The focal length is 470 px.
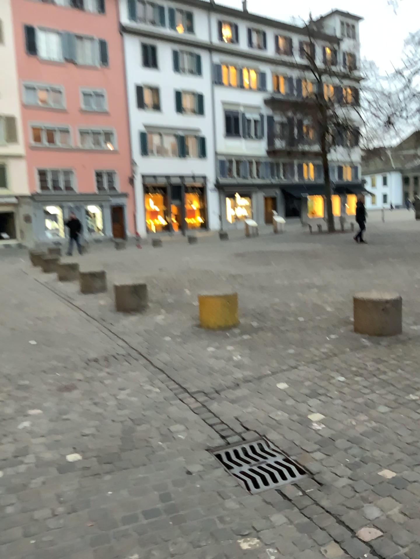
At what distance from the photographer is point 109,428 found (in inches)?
119

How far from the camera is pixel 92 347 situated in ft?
16.0

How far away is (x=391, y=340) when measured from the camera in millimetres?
4492

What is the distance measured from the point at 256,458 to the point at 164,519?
72 cm

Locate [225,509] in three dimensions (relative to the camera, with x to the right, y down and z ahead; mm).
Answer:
(76, 1102, 2176)

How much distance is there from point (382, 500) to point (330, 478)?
0.97ft

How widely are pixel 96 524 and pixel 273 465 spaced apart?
987 mm

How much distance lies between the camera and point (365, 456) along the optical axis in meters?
2.56

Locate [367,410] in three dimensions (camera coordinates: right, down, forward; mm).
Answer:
(1053, 913, 3096)

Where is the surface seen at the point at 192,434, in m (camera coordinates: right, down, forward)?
(-0.10, 1.02, 2.94)

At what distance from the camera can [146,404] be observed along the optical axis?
342cm

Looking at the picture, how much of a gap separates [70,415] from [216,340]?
1935mm

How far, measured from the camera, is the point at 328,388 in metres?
3.52

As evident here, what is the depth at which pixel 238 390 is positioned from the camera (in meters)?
3.61

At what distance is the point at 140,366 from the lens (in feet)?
14.0

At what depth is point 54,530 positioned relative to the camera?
2.04 meters
